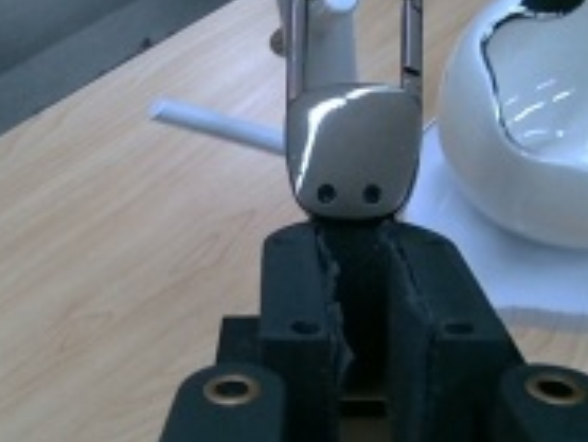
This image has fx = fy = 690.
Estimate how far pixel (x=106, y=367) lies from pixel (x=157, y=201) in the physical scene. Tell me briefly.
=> It's about 11.2 cm.
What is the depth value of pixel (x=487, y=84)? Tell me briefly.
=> Its depth is about 29.2 cm.
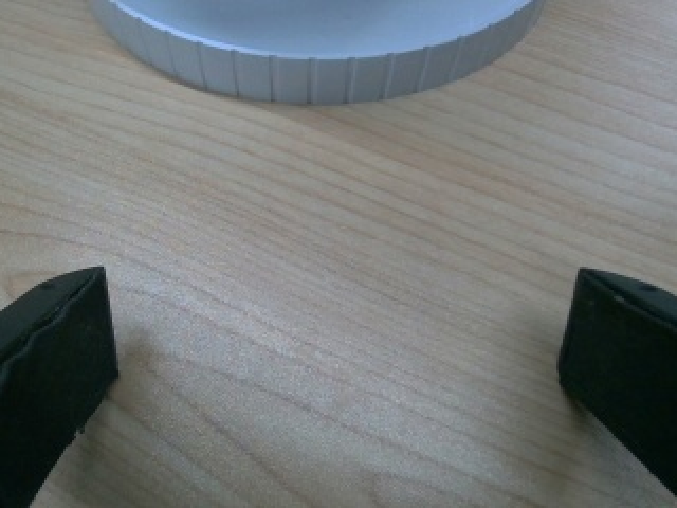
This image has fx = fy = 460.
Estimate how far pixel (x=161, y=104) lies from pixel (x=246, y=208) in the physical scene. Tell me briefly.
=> It's about 4.3 cm.
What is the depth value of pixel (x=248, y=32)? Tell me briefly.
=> Its depth is about 12.0 cm.
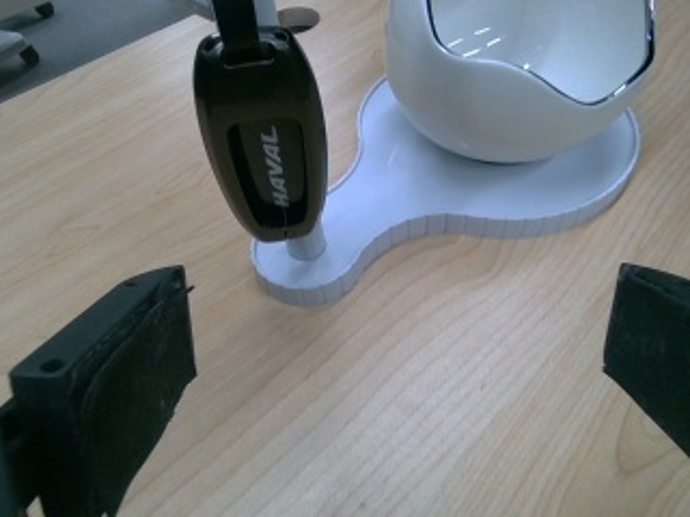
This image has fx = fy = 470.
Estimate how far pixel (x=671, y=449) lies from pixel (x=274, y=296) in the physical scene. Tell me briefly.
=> It's about 18.1 cm.
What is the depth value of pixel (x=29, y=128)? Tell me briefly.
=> Its depth is about 34.8 cm.
